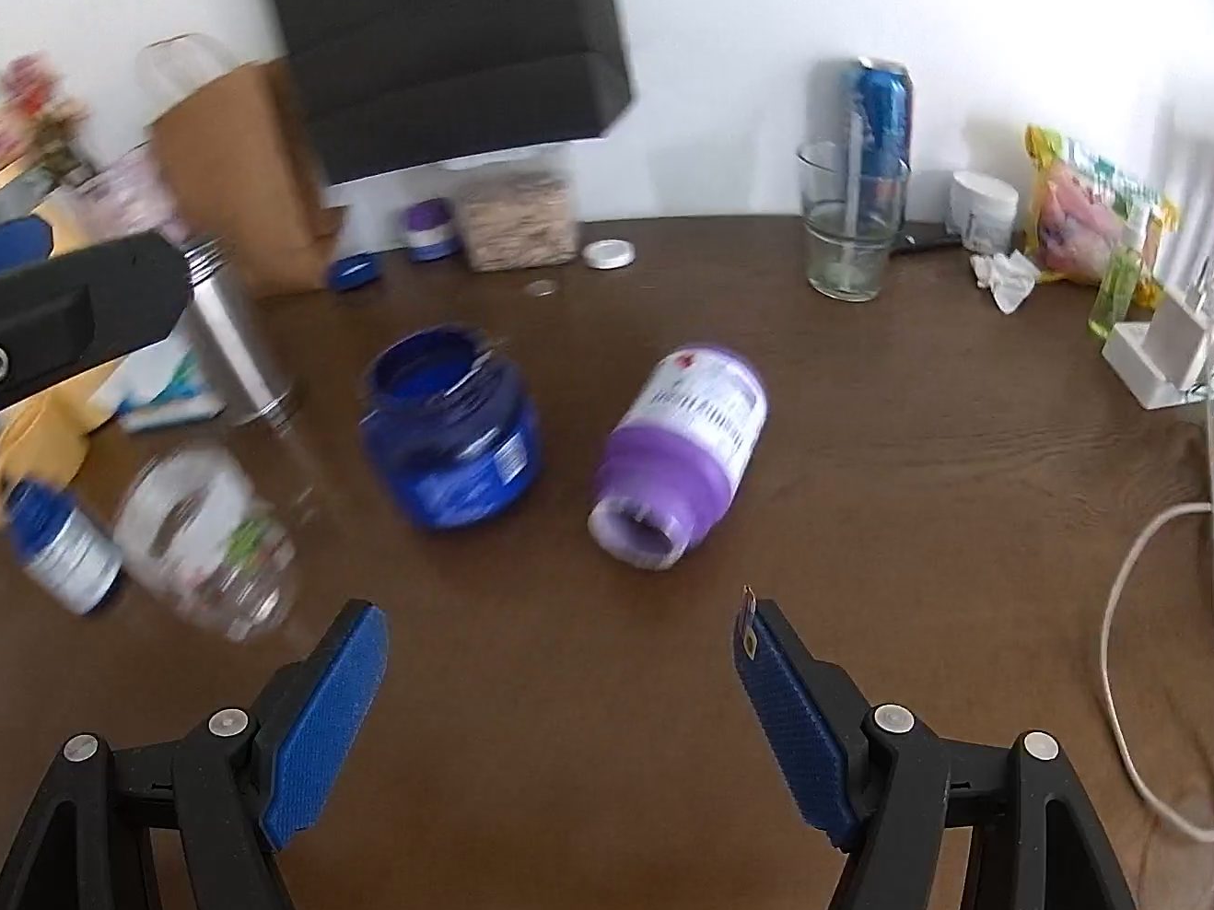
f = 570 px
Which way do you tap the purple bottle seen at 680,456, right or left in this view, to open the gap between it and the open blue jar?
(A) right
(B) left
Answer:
A
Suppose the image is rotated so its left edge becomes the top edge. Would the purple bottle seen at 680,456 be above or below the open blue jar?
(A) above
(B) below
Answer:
B
